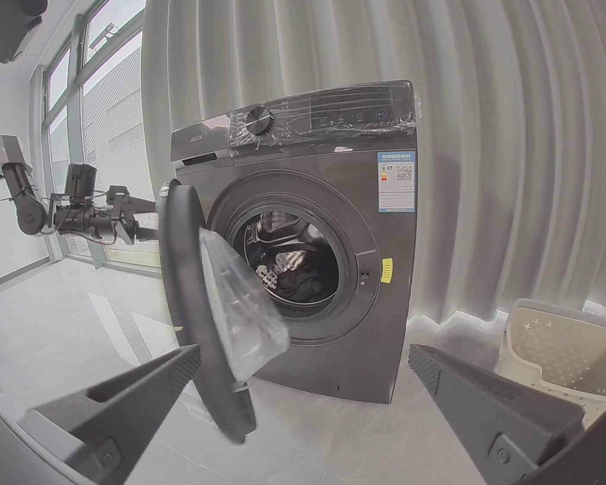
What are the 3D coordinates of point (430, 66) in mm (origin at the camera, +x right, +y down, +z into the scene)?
(463, -635, 603)

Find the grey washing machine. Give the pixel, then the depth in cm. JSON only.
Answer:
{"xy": [322, 163], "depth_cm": 40.5}

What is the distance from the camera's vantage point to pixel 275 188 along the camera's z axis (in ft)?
1.519

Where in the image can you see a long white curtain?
[512, 93]

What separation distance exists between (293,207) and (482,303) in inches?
36.96

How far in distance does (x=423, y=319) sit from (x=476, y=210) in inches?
21.04

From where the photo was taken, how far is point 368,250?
440mm

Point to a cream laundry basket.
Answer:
(573,353)

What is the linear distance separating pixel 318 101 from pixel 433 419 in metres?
0.865

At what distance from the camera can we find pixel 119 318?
1.086m

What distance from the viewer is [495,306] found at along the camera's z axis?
757mm

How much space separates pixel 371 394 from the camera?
56.2cm

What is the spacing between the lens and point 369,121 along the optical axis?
346 millimetres

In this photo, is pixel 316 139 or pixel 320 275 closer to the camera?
pixel 316 139

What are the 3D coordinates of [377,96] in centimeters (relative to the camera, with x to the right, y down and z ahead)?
(13.1, -25.4, 33.3)

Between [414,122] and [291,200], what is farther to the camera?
[291,200]

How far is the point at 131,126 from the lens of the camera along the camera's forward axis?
49.92 inches

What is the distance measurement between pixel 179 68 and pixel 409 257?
4.106 feet

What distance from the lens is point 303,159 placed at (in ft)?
1.359

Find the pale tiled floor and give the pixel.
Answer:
[374,465]

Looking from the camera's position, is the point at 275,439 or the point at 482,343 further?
the point at 482,343

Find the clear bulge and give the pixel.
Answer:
(239, 313)
